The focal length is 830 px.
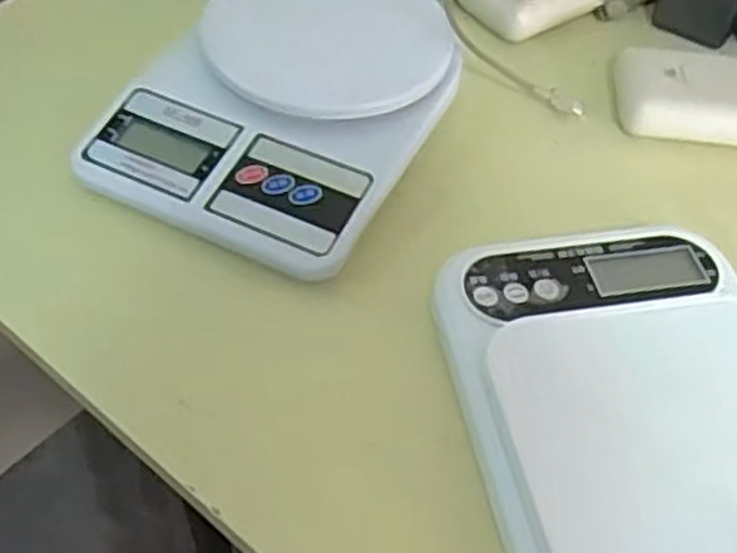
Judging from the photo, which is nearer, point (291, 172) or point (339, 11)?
point (291, 172)

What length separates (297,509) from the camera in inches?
13.17

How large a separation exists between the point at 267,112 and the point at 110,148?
85mm

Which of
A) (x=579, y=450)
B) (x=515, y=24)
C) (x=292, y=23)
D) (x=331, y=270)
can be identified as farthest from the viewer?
(x=515, y=24)

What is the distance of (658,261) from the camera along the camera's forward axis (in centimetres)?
39.8

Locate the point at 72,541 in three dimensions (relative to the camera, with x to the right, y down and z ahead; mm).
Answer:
(-375, 335, 1032)

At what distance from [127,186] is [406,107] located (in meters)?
0.154

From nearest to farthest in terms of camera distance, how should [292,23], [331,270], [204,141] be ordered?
[331,270]
[204,141]
[292,23]

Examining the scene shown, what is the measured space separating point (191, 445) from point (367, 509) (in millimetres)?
78

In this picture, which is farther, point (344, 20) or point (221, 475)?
point (344, 20)

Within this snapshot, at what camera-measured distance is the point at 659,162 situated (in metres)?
0.475

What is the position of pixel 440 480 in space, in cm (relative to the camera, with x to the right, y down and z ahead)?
(3.0, 8.6, 34.8)

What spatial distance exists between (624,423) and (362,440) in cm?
10.8

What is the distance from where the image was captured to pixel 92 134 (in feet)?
1.435

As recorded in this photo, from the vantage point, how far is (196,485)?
0.331m

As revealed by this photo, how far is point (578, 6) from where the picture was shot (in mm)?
538

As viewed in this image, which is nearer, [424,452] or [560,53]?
[424,452]

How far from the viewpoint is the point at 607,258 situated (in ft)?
1.298

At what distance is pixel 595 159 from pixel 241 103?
0.656ft

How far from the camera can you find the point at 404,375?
373mm

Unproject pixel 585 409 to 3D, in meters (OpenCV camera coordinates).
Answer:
(0.086, 0.053, 0.331)

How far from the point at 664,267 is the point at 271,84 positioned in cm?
22.5

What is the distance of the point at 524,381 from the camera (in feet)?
1.104
